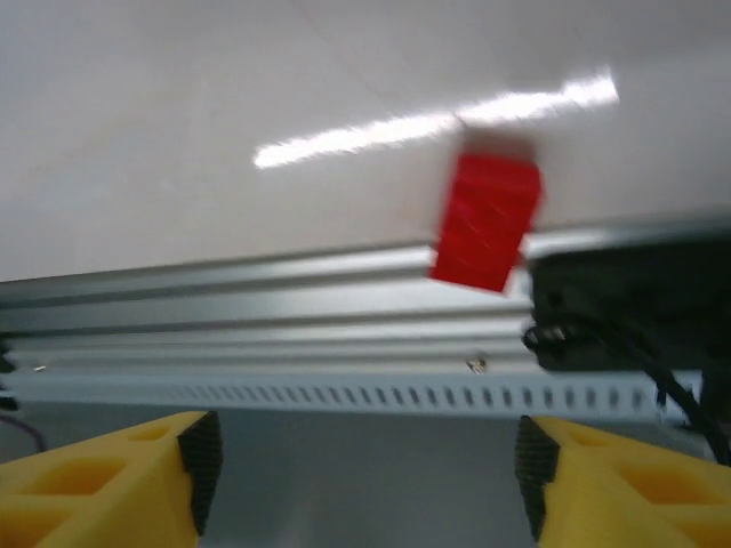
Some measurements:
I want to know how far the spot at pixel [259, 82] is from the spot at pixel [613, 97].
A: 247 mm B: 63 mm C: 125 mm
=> C
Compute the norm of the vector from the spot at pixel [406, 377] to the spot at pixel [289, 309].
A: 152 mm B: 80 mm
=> B
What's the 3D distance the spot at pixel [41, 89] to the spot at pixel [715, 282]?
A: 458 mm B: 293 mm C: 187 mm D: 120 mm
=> B
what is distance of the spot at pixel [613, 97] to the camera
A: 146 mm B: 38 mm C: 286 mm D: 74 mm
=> A
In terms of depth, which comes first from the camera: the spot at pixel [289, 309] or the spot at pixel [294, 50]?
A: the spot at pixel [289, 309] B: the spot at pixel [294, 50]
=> B
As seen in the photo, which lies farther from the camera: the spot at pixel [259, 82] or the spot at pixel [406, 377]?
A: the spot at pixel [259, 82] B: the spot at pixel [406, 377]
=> B
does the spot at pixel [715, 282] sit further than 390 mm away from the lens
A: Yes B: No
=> B
